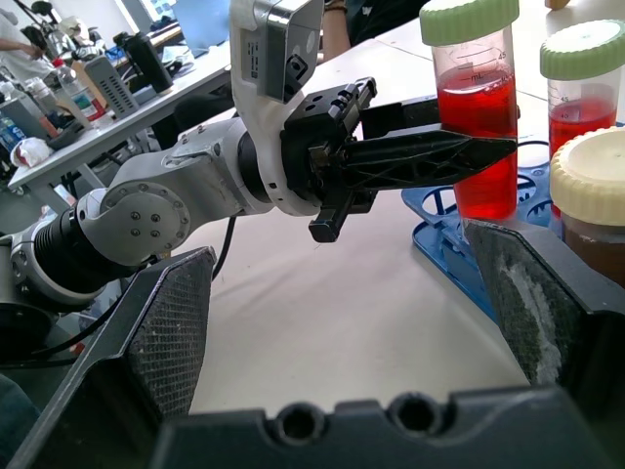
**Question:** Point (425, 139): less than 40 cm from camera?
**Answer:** yes

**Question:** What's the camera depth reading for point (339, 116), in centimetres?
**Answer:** 18.2 cm

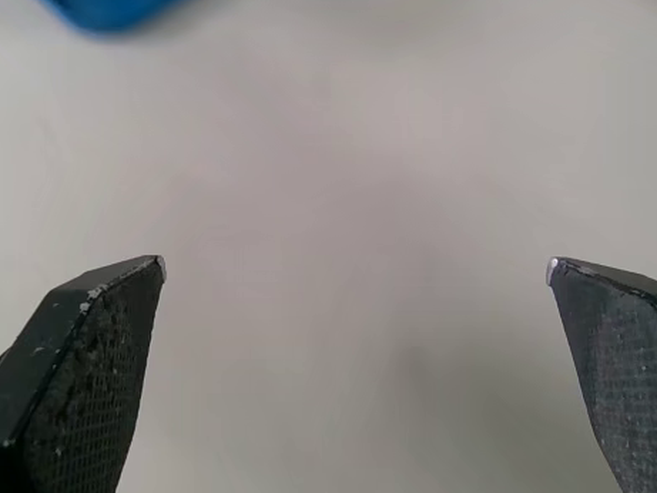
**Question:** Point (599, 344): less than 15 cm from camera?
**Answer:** yes

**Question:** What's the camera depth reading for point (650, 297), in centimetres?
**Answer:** 7.4 cm

